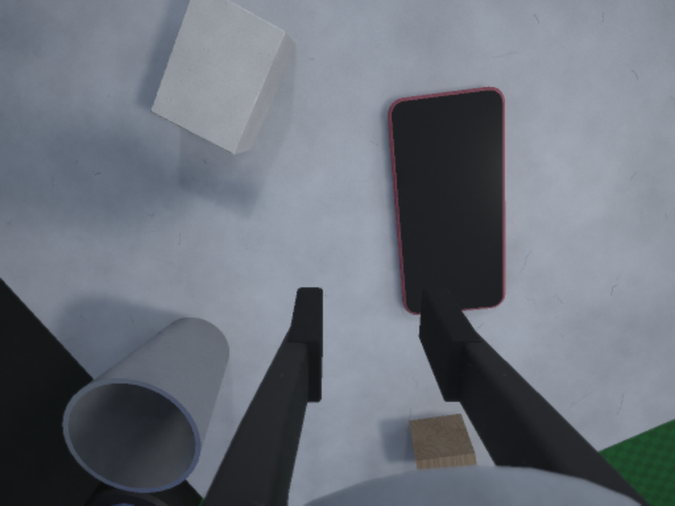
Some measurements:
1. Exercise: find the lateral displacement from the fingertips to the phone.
Right by 6.2 cm
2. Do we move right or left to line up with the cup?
Left
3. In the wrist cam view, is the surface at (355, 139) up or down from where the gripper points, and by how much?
Up by 4.9 cm
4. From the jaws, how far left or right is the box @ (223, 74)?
Left by 6.9 cm
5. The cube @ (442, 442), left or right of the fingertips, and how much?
Right by 6.6 cm
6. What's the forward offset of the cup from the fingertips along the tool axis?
~10.2 cm
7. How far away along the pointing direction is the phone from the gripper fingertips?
~13.4 cm
